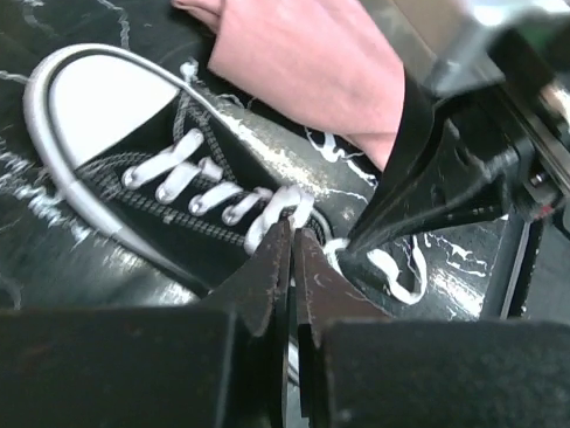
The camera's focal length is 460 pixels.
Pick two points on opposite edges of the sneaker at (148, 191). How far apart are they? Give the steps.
Actual size ≈ 8.9 cm
Endpoints: (108, 236), (219, 115)
Apparent size = √((219 - 108)² + (236 - 115)²) = 164 px
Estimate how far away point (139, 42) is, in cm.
27.9
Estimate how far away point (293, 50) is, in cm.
30.1
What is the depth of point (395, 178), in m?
0.20
